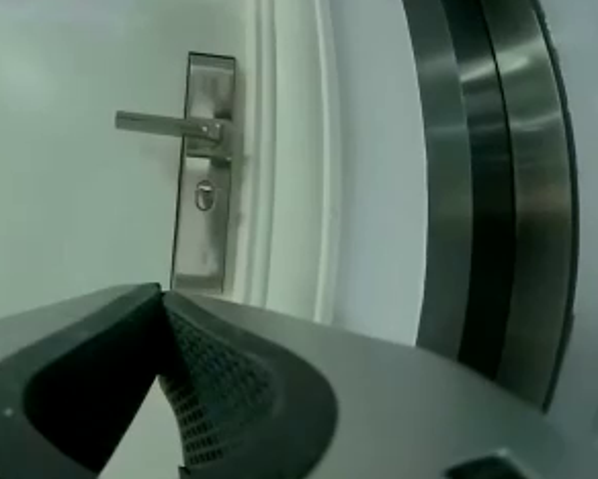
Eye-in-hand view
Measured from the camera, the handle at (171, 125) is 30.9 centimeters away.
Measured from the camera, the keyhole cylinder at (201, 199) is 39.2 centimeters away.
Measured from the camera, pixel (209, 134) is 33.4 centimeters away.
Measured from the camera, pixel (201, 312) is 9.7 centimeters away.
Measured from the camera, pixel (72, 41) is 28.8 centimeters away.
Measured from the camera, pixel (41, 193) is 30.1 centimeters away.
